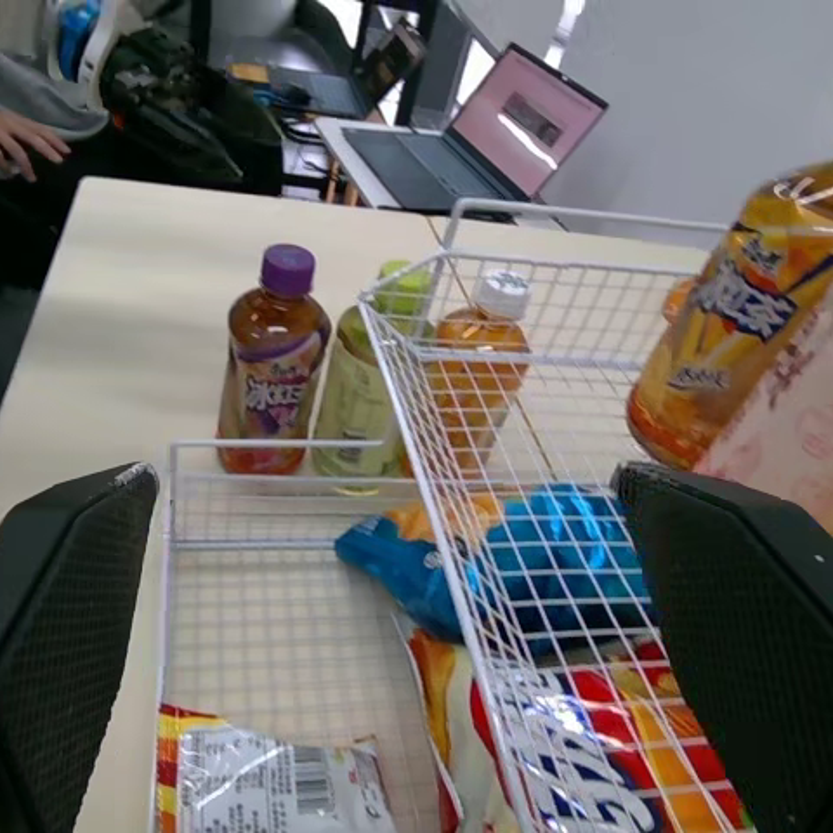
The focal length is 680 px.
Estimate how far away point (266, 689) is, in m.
0.349
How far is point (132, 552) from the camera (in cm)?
9.2
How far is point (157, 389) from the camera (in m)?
0.505
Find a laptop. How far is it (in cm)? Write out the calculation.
Position in the image: (528, 117)
Endpoints: (389, 190), (584, 88)
Apparent size = sqrt((584 - 389)**2 + (190 - 88)**2) = 220 px
Real size ~ 38.2 cm
Distance = focal length * real size / apparent size = 680 * 38.2 / 220 = 118.1 cm
